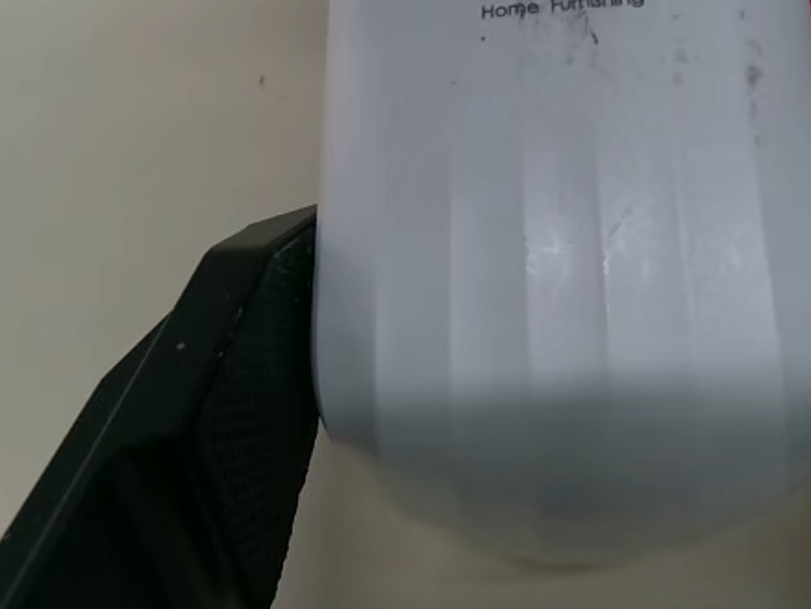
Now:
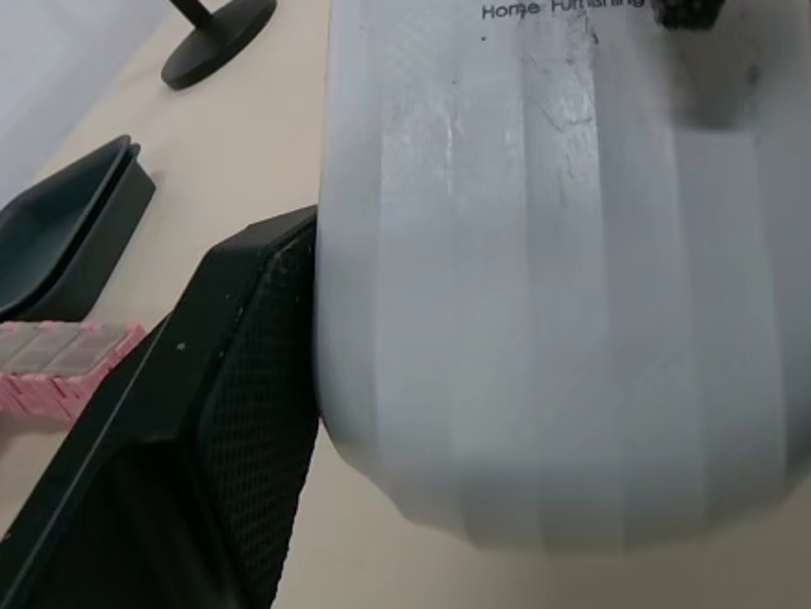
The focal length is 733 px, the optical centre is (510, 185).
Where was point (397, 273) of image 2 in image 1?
moved
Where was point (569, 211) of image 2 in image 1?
moved
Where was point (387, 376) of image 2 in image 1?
moved
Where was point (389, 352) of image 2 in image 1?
moved
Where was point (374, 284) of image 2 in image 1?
moved
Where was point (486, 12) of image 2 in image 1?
moved
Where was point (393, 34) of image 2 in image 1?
moved
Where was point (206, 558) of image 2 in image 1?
on the gripper
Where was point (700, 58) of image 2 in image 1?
moved
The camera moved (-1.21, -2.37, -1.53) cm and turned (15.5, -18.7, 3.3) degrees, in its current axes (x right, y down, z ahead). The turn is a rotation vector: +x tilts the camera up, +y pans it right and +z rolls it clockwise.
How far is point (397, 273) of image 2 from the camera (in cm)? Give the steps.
Match in image 1: it moved, so can't triangulate
Depth ≈ 7.4 cm
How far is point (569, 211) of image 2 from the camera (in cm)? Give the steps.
Match in image 1: it moved, so can't triangulate
Depth ≈ 7.3 cm
